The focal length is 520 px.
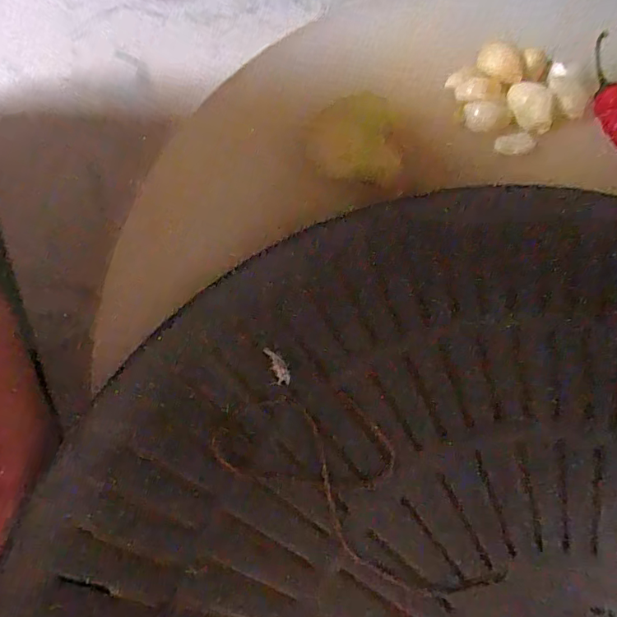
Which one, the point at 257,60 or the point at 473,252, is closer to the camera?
the point at 473,252

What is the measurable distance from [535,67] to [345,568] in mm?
264

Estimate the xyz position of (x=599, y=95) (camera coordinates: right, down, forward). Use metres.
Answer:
(0.151, -0.110, 0.268)

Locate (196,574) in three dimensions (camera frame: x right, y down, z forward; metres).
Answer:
(-0.045, 0.106, 0.206)

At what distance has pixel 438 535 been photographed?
210 millimetres

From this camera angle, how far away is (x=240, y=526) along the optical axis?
0.690 ft

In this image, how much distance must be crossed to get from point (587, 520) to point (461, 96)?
21.5 centimetres

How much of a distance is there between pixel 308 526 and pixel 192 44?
354 millimetres

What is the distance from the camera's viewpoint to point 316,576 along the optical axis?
0.205 meters

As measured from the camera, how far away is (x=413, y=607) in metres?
0.201

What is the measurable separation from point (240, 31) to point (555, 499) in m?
0.370

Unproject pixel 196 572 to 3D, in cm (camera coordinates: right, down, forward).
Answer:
(-4.5, 10.6, 20.6)

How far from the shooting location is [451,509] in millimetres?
213

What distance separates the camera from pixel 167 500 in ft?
0.697

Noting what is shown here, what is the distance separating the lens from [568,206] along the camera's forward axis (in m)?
0.249

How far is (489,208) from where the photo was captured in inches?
9.69

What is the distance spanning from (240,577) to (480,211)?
19.2 centimetres

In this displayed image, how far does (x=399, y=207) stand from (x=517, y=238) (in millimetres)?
58

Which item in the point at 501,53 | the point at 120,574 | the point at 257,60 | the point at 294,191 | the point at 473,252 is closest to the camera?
the point at 120,574

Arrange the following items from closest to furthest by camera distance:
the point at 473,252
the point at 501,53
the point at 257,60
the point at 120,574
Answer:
the point at 120,574 < the point at 473,252 < the point at 501,53 < the point at 257,60

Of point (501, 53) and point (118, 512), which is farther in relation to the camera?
point (501, 53)

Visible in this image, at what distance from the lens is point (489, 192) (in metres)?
0.249

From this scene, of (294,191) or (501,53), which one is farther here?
(294,191)
